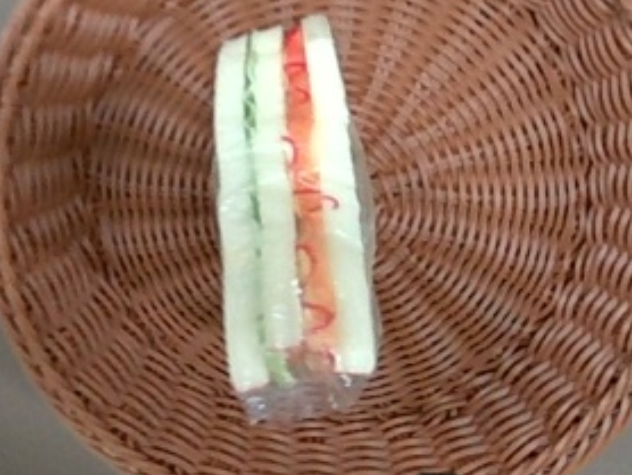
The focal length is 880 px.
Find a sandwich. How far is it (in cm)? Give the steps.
Location: (289, 219)
Endpoints: (219, 222), (369, 213)
Size in the image = √((369 - 219)² + (222 - 213)²) = 150 px
Real size ≈ 5.3 cm
Depth = focal length · real size / size in the image = 880 · 5.3 / 150 = 31.1 cm
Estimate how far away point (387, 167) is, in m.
0.38
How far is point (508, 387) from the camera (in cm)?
39.1
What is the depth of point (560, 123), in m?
0.37
